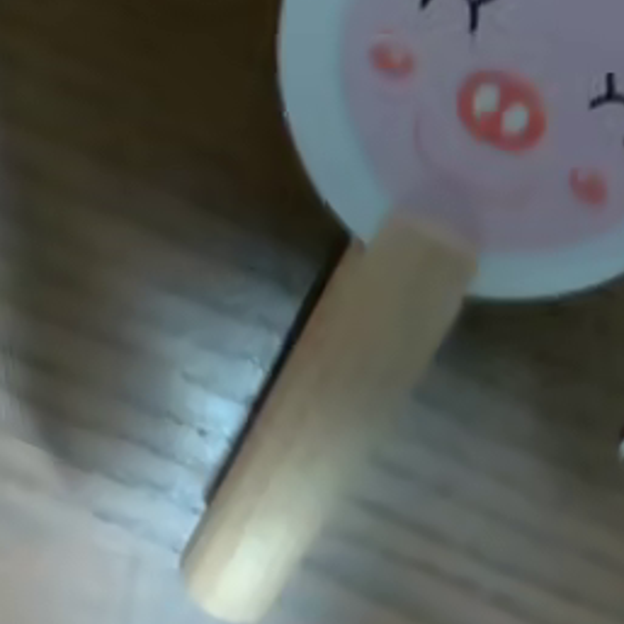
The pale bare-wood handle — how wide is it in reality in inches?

0.5

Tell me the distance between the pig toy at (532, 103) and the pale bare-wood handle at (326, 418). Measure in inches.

1.6

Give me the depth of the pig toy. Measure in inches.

3.1

